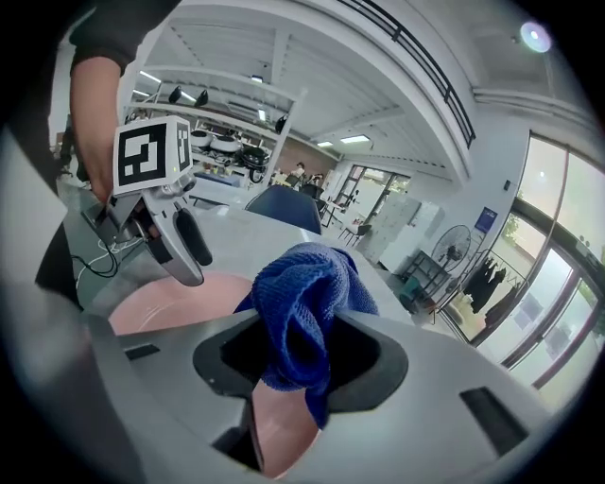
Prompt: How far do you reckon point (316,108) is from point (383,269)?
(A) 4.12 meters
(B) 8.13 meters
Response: (A) 4.12 meters

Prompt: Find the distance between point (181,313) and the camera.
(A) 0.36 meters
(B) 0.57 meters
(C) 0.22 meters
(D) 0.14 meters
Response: (D) 0.14 meters

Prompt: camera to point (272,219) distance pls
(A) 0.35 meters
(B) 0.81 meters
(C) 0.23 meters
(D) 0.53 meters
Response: (D) 0.53 meters

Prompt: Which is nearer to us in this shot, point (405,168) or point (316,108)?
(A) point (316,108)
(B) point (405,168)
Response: (A) point (316,108)

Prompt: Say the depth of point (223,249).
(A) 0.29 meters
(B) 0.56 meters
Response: (A) 0.29 meters

